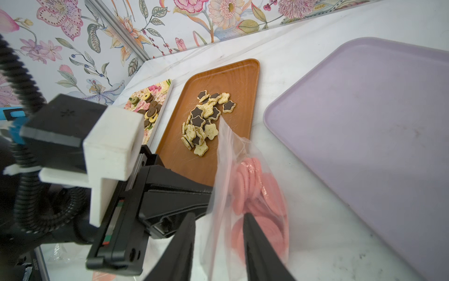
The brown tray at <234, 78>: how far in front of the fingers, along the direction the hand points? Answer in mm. 341 millimetres
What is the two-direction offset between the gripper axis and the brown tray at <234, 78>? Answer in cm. 3.4 centimetres right; 3.0 centimetres up
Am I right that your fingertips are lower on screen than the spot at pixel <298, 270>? No
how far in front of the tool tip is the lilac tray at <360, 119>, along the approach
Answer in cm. 13.8 centimetres
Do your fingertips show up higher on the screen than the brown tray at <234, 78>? No
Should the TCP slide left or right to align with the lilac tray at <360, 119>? Right
